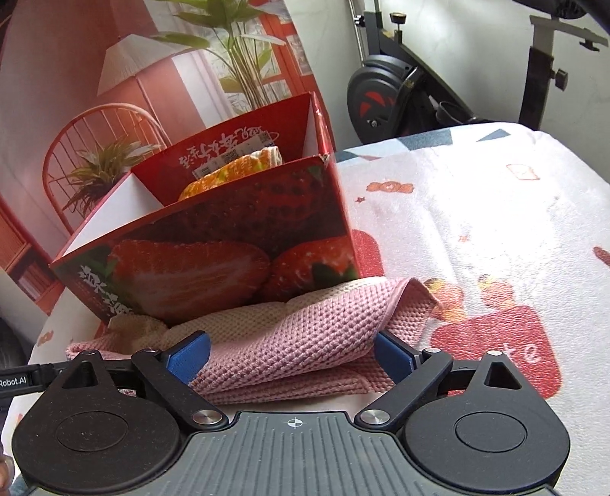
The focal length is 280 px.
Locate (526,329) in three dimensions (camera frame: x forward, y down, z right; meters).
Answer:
(0.153, 0.046, 0.173)

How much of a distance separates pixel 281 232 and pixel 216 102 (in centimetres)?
71.2

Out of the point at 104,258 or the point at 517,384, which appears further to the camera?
the point at 104,258

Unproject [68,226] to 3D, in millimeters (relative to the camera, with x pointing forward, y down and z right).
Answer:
(671, -124, -688)

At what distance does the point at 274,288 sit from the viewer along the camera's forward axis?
0.227 meters

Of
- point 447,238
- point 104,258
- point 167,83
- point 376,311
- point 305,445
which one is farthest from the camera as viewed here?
point 167,83

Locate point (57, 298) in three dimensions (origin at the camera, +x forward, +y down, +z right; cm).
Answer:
(73.9, 10.9, -81.6)

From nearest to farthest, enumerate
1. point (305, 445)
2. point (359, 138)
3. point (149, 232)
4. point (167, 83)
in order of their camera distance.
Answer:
1. point (305, 445)
2. point (149, 232)
3. point (167, 83)
4. point (359, 138)

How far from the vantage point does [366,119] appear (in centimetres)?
104.5

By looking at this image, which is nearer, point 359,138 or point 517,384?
point 517,384

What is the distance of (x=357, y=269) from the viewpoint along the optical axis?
0.213m

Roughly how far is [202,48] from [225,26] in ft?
0.309

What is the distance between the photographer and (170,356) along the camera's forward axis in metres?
0.097

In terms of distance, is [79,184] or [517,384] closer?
[517,384]

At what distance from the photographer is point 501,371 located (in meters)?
0.070

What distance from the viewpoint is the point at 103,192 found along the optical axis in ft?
2.238

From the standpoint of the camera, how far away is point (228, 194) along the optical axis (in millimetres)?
168

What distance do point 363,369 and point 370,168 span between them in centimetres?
30.2

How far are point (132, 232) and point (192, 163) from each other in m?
0.227

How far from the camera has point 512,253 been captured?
7.85 inches

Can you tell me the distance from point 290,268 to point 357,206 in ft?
0.509

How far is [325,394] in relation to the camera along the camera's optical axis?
167mm

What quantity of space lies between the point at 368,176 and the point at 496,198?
0.174 meters
